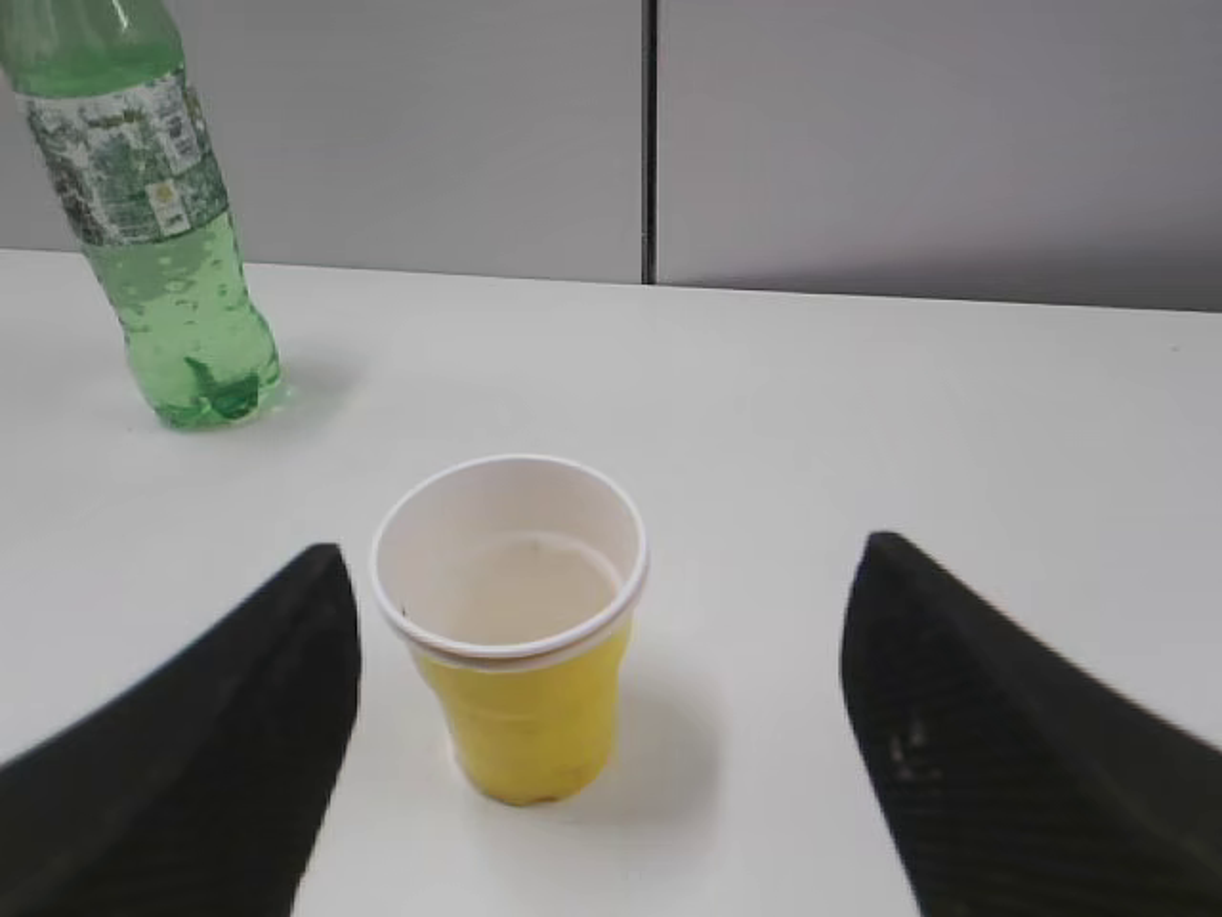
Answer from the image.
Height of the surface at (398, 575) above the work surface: 2.9in.
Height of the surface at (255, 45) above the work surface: 4.8in.
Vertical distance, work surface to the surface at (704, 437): 0.0in.
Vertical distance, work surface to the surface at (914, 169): 2.4in.
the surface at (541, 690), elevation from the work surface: 2.5in.
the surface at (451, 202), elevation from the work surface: 1.6in.
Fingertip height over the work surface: 6.3in.
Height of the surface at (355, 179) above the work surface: 2.1in.
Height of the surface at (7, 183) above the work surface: 1.8in.
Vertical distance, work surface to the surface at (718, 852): 0.0in.
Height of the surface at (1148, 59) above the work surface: 4.5in.
